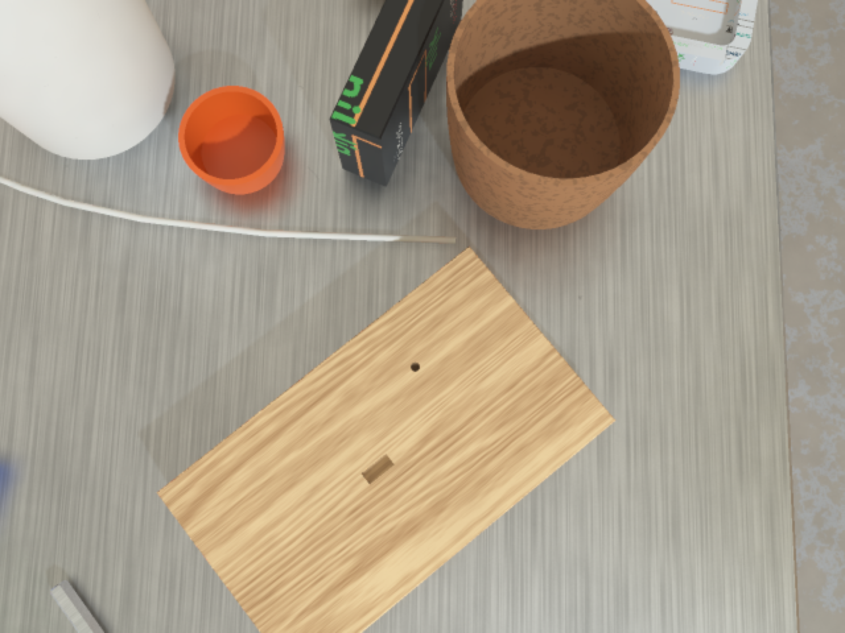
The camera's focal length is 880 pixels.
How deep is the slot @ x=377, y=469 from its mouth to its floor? Around 0.4 centimeters.
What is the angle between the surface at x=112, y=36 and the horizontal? Around 89 deg.
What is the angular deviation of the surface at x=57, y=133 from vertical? Around 2 deg.
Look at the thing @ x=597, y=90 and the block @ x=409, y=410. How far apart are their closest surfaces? Around 2.2 centimeters.
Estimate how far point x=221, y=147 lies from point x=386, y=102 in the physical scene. Around 10.5 centimeters.
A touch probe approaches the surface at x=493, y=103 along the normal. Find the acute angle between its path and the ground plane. Around 90 deg.
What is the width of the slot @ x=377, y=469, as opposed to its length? Around 0.6 centimeters.
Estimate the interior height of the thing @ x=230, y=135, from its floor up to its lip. Around 2.2 centimeters.
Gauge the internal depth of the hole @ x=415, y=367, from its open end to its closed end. Around 0.8 centimeters.
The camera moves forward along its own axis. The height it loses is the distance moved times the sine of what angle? Around 80 deg.
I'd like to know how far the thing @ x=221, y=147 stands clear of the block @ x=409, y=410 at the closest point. Around 8.8 centimeters.
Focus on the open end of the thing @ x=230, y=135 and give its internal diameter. Around 4.4 centimeters.
